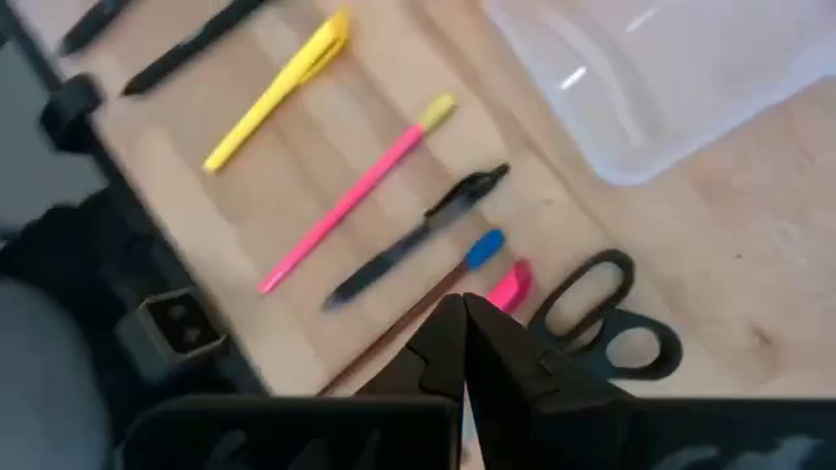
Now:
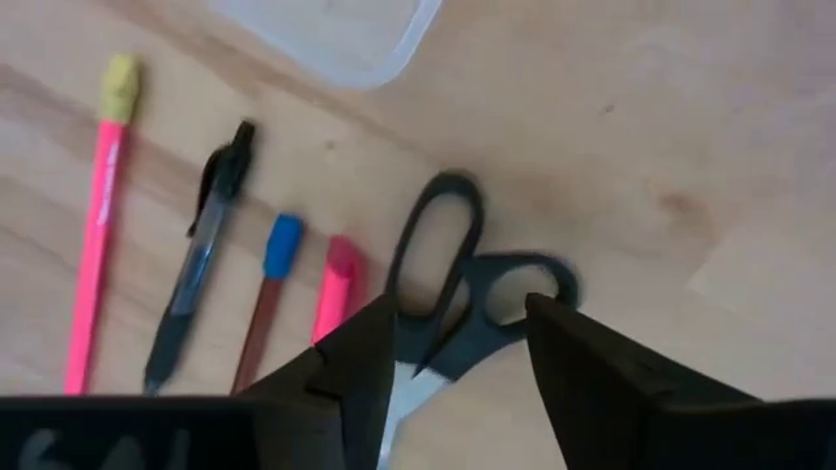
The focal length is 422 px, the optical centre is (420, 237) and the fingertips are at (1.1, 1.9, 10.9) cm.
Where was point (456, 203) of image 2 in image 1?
[614, 272]
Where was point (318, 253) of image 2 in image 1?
[501, 264]
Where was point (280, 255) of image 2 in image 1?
[480, 254]
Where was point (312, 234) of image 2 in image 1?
[505, 250]
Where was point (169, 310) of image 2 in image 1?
[381, 254]
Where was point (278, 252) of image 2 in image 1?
[480, 252]
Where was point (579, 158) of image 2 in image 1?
[707, 280]
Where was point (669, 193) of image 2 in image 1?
[760, 330]
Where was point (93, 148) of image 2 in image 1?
[396, 138]
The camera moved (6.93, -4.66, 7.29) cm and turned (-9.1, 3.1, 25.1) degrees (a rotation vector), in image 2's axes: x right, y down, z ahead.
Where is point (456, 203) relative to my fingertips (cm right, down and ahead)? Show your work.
Same point in image 1: (614, 272)
Lens distortion: small
With the camera's turn undone = (614, 272) rotated by (9.1, -3.1, -25.1) degrees = (572, 127)
Disparity in x = 572 − 456 = 116 px
Pixels from centre = 572 − 420 = 152 px
Depth = (focal length × move right − pixels from centre × move ahead) / disparity = (422 × 6.93 − 152 × 7.29) / 116 = (2924.46 − 1108.08) / 116 = 1816.38 / 116 = 15.7 cm
Right of the camera = (x − centre x) × depth / focal length = (456 − 420) × 15.7 / 422 = 1.3 cm
Down from the camera = (y − centre y) × depth / focal length = (203 − 237) × 15.7 / 422 = -1.3 cm
Offset = (right, down, depth) − fingertips = (1.3, -1.3, 15.7) − (1.1, 1.9, 10.9) = (0.2, -3.2, 4.8) cm
Is that point where the fingertips would close? no
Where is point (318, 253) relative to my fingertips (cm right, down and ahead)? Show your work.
Same point in image 1: (501, 264)
Lens distortion: small
With the camera's turn undone = (501, 264) rotated by (9.1, -3.1, -25.1) degrees = (468, 167)
Disparity in x = 468 − 318 = 150 px
Pixels from centre = 468 − 420 = 48 px
Depth = (focal length × move right − pixels from centre × move ahead) / disparity = (422 × 6.93 − 48 × 7.29) / 150 = (2924.46 − 349.92) / 150 = 2574.54 / 150 = 17.2 cm
Right of the camera = (x − centre x) × depth / focal length = (318 − 420) × 17.2 / 422 = -4.2 cm
Down from the camera = (y − centre y) × depth / focal length = (253 − 237) × 17.2 / 422 = 0.7 cm
Offset = (right, down, depth) − fingertips = (-4.2, 0.7, 17.2) − (1.1, 1.9, 10.9) = (-5.3, -1.2, 6.3) cm
Is that point where the fingertips would close? no
